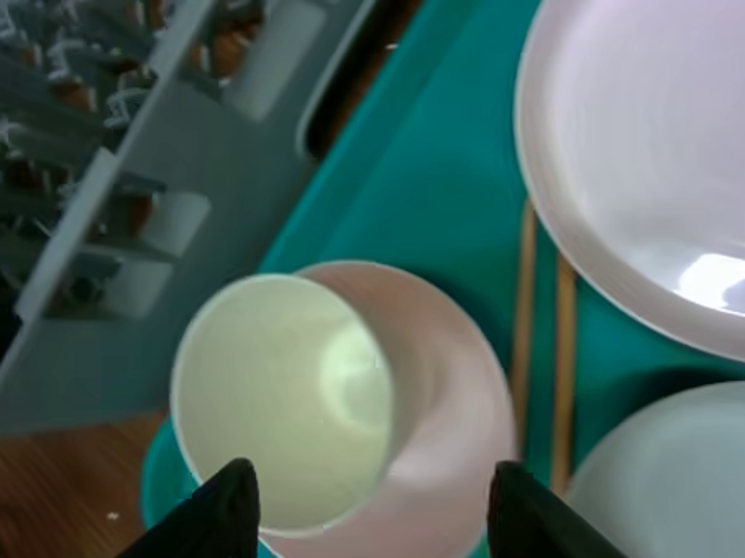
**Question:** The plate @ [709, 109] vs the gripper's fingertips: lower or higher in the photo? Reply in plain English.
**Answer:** In the photo, the plate @ [709, 109] appears higher than the gripper's fingertips.

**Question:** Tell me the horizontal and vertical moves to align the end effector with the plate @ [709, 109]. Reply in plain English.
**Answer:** Slide 12.6 cm to the right and 5.2 cm up.

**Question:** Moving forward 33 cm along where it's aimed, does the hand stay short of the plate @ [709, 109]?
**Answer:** no

